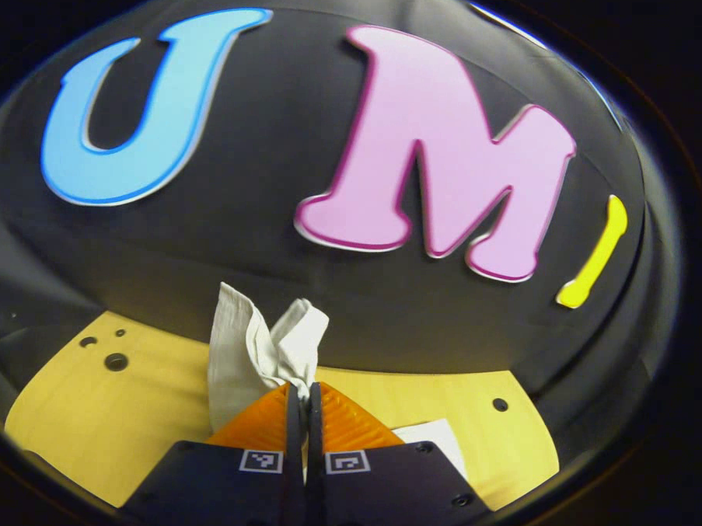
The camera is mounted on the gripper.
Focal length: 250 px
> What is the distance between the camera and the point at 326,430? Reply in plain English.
Approximately 8.0cm.
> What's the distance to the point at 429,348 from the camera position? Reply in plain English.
About 39.3cm.
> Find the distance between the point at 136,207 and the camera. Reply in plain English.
I'd say 20.1cm.
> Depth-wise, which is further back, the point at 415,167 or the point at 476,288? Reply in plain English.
Farther: the point at 476,288
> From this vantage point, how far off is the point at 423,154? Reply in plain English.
21.3cm.
